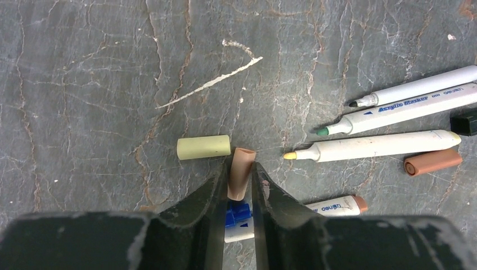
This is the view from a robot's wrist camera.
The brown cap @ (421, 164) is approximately 0.012 m in width.
